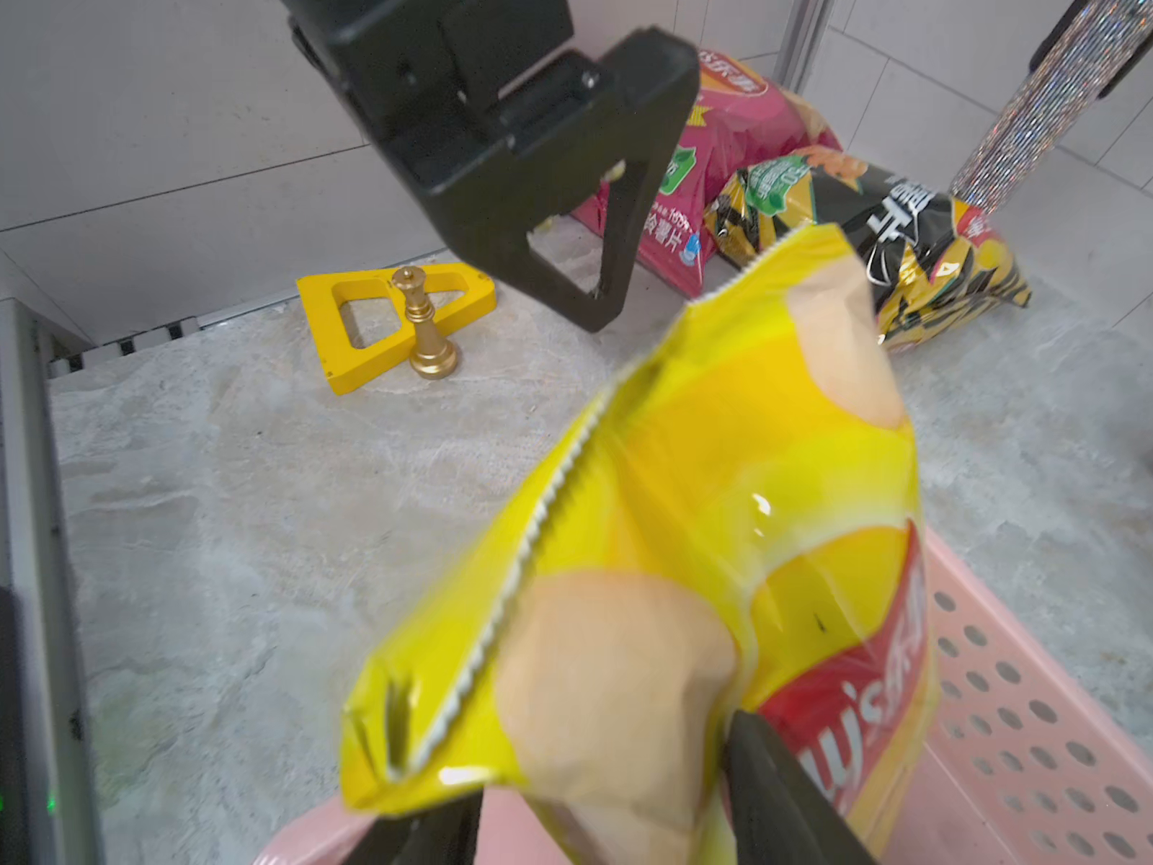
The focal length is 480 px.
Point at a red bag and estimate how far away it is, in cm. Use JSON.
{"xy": [749, 121], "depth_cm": 35.8}
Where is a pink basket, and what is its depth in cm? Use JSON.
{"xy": [1033, 785], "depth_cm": 19.1}
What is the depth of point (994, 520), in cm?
30.3
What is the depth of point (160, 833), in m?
0.20
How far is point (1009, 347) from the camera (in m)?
0.39
